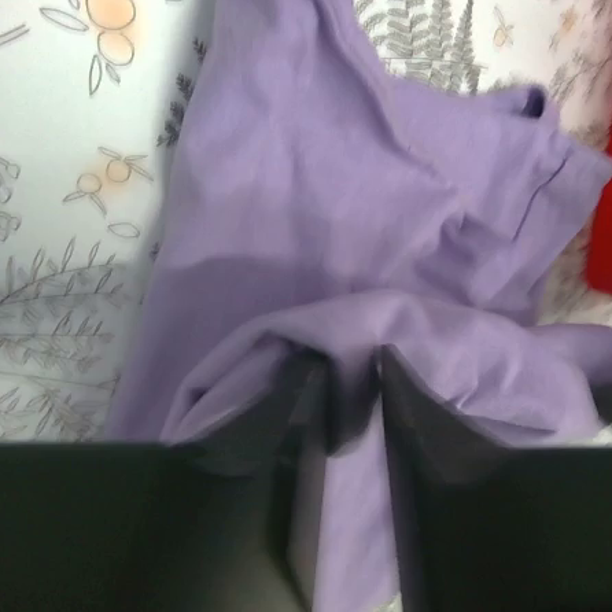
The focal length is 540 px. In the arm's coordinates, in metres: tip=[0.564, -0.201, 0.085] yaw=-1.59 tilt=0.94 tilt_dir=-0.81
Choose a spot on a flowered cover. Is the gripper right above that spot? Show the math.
Flowered cover: pixel (67, 55)
Where the gripper would land: (247, 310)
Gap right in the picture ≈ -0.046 m
Gap up in the picture ≈ 0.078 m
Picture right, in the arm's axes = (cos(yaw), sin(yaw)) = (cos(-1.59), sin(-1.59)) = (-0.019, -1.000)
Picture up, in the arm's axes = (-sin(yaw), cos(yaw)) = (1.000, -0.019)
Move = gap right × picture right + gap up × picture up = -0.046 × (-0.019, -1.000) + 0.078 × (1.000, -0.019) = (0.079, 0.045) m
Goal = tip + move = (0.564, -0.201) + (0.079, 0.045) = (0.643, -0.156) m
Distance to move = √(0.079² + 0.045²) = 0.091 m
Lined up (within 0.02 m)? 0.091 ≥ 0.02, so no
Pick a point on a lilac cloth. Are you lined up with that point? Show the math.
Lilac cloth: pixel (357, 210)
Where the gripper would land: (247, 310)
Gap right in the picture ≈ 0.051 m
Gap up in the picture ≈ 0.030 m
Picture right, in the arm's axes = (cos(yaw), sin(yaw)) = (cos(-1.59), sin(-1.59)) = (-0.019, -1.000)
Picture up, in the arm's axes = (-sin(yaw), cos(yaw)) = (1.000, -0.019)
Move = gap right × picture right + gap up × picture up = 0.051 × (-0.019, -1.000) + 0.030 × (1.000, -0.019) = (0.029, -0.052) m
Goal = tip + move = (0.564, -0.201) + (0.029, -0.052) = (0.593, -0.253) m
Distance to move = √(0.029² + (-0.052)²) = 0.060 m
Lined up (within 0.02 m)? 0.060 ≥ 0.02, so no
